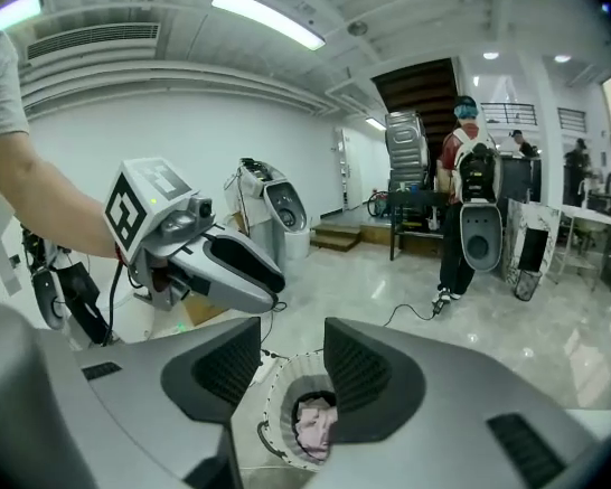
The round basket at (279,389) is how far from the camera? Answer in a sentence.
Along the camera's viewing axis, the round basket at (279,389) is 0.517 m out.
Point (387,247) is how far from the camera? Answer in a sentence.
Along the camera's viewing axis, point (387,247) is 2.465 m out.
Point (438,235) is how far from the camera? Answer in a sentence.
Along the camera's viewing axis, point (438,235) is 1.710 m out.
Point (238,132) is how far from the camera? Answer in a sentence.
Along the camera's viewing axis, point (238,132) is 2.049 m out.
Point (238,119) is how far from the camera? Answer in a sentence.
Along the camera's viewing axis, point (238,119) is 1.991 m out.
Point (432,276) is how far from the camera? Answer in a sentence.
Along the camera's viewing axis, point (432,276) is 1.602 m out.
